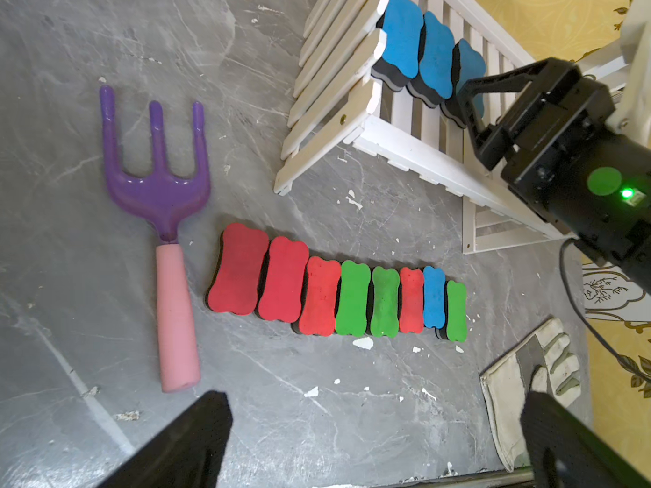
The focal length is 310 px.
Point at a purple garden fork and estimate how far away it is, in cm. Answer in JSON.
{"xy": [159, 197], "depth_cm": 25.1}
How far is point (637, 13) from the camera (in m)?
0.19
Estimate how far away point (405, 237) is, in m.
0.41
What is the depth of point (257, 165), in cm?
31.2
